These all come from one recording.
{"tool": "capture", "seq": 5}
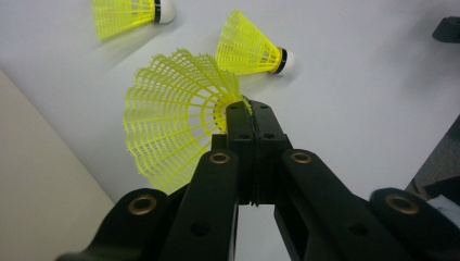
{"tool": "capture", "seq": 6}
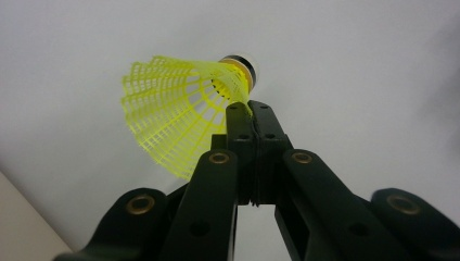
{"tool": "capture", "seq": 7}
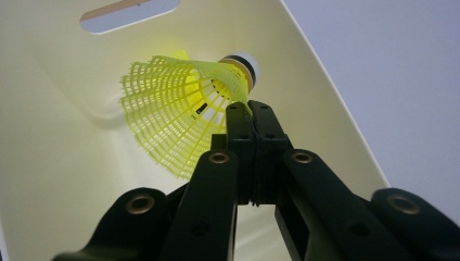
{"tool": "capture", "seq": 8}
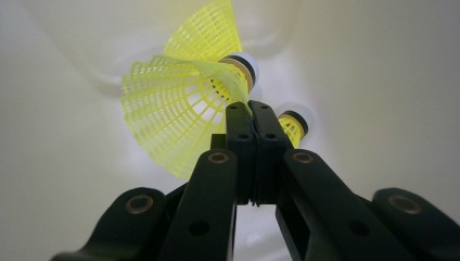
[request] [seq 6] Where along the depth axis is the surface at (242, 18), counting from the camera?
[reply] approximately 22.4cm
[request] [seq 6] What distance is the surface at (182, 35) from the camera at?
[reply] approximately 21.6cm
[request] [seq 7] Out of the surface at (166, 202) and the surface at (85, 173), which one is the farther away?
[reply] the surface at (85, 173)
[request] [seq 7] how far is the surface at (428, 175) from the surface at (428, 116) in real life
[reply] approximately 7.9cm
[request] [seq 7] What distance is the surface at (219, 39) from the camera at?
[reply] approximately 26.1cm
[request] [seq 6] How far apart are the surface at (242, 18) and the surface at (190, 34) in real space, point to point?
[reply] approximately 5.2cm
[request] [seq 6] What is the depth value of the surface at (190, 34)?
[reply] approximately 21.6cm
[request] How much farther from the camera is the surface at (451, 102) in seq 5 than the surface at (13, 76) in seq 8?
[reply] 8.5cm
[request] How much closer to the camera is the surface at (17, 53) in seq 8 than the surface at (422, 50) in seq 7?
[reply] 14.9cm
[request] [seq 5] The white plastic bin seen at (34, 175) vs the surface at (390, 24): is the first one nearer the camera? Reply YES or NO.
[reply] YES
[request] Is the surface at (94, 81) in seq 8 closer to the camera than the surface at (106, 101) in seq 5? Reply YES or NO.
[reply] YES
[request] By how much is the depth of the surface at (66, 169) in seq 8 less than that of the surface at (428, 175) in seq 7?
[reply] 9.2cm
